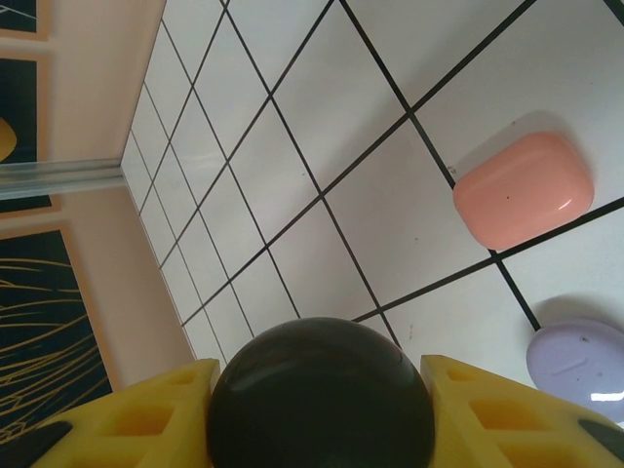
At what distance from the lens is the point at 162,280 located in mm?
632

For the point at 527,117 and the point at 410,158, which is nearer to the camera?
the point at 527,117

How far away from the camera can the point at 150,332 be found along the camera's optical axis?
638 millimetres

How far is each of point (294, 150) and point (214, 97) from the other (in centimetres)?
13.6

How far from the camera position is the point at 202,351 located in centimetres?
56.8

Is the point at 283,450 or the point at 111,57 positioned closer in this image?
the point at 283,450

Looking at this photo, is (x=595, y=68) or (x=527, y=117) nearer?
(x=595, y=68)

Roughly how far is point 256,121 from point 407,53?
6.40 inches

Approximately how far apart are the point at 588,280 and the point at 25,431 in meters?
0.652

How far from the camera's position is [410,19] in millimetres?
222

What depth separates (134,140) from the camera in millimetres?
591

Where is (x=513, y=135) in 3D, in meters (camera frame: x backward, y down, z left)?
(-0.195, -0.052, -0.103)

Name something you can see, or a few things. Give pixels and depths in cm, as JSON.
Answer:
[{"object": "closed salmon-pink case", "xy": [525, 189], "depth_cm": 17.8}, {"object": "closed lilac case", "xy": [580, 356], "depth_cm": 17.5}]

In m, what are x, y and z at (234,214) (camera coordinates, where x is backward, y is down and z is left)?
(-0.415, -0.025, 0.083)

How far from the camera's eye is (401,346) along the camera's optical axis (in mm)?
281

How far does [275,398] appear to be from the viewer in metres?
0.075

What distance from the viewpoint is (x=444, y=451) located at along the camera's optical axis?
0.072 meters

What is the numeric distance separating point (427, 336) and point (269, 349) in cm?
20.5
